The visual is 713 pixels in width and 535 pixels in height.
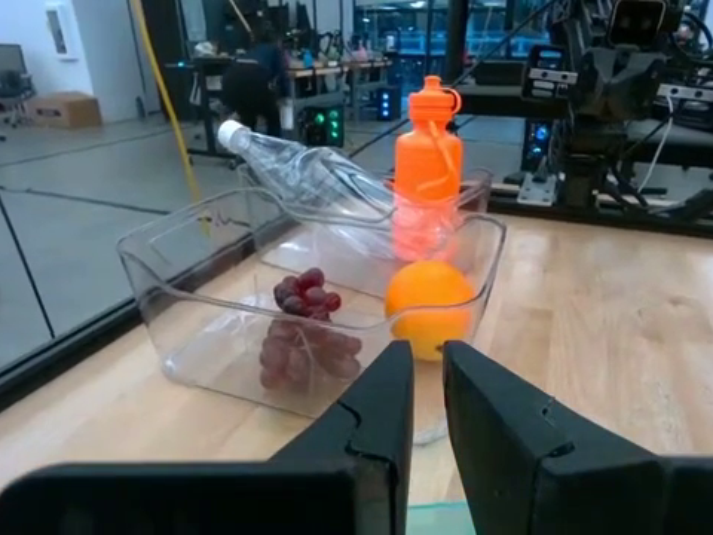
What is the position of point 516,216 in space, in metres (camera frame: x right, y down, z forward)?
(0.243, -0.078, 0.720)

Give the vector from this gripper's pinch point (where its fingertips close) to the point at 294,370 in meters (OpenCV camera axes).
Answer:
(-0.055, 0.047, 0.205)

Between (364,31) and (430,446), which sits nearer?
(430,446)

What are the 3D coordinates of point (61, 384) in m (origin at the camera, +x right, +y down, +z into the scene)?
(-0.220, 0.087, 0.368)

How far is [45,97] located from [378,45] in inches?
153.74

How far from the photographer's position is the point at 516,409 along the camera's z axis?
2.75 inches

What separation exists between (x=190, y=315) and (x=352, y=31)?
17.934 ft

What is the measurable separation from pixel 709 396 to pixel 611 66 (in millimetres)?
301

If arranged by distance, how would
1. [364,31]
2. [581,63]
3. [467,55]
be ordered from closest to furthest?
[581,63] < [467,55] < [364,31]

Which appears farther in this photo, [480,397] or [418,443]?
[418,443]

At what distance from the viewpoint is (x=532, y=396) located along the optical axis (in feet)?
0.245

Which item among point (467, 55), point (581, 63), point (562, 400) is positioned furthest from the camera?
point (467, 55)

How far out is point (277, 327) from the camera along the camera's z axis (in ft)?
0.970

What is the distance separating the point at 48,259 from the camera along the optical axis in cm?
278.4

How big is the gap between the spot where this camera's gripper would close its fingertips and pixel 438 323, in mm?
223

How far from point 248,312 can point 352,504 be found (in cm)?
27.0

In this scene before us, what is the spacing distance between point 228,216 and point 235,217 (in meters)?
0.014

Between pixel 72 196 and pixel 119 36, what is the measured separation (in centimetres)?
307.7

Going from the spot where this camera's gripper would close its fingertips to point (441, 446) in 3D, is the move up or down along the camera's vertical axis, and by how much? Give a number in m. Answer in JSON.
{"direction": "down", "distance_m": 0.095}

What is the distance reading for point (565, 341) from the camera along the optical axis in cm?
41.2

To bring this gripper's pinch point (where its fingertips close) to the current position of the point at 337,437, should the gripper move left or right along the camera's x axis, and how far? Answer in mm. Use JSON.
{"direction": "left", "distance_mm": 18}

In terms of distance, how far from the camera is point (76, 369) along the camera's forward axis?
38.5 centimetres

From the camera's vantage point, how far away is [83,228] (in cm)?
322.8

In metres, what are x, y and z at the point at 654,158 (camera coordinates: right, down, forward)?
(0.638, -0.234, 0.992)

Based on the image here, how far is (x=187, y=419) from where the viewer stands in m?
0.330

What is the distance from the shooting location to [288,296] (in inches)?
14.66

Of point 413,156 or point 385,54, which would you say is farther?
point 385,54
